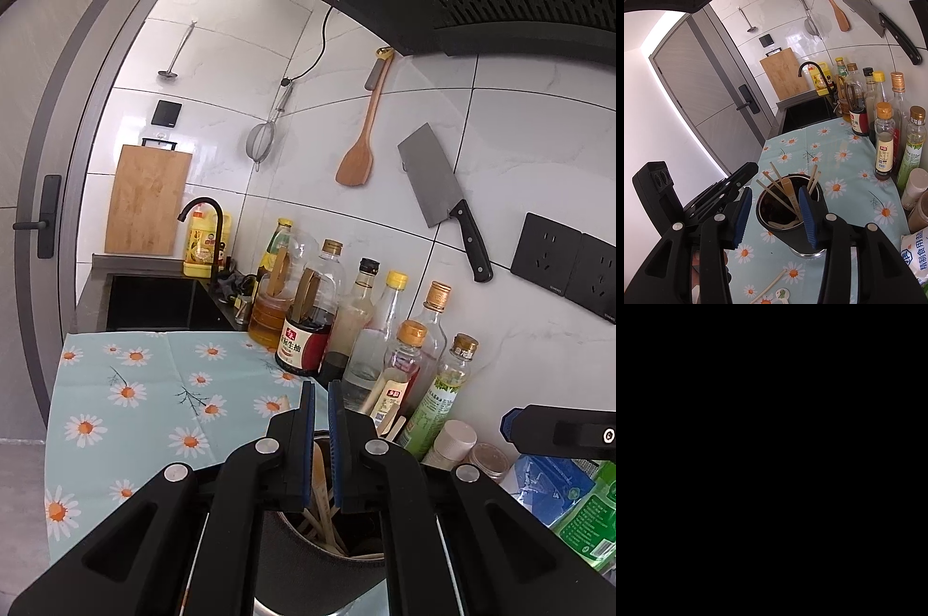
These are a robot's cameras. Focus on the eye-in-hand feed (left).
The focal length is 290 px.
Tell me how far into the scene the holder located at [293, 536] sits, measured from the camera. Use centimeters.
about 10.7 centimeters
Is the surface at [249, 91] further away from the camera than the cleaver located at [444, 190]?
yes
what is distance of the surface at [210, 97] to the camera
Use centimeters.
about 77.8 centimeters
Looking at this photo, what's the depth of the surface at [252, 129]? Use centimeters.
about 91.3 centimeters
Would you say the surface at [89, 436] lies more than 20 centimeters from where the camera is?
yes
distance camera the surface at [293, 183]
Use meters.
about 0.759 meters
